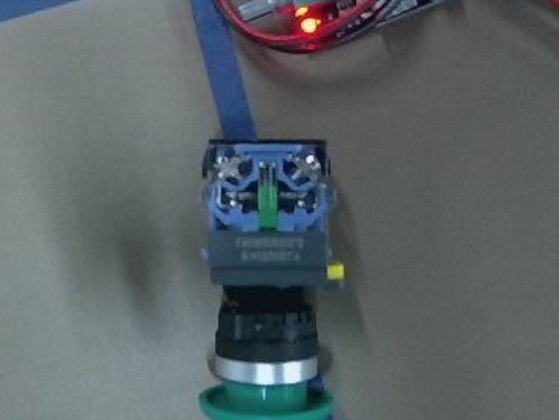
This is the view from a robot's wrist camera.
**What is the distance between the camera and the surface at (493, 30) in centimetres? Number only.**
22.1

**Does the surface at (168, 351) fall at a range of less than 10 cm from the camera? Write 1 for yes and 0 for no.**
0

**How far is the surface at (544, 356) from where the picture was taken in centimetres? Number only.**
22.8

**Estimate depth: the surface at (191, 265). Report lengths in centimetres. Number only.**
22.1

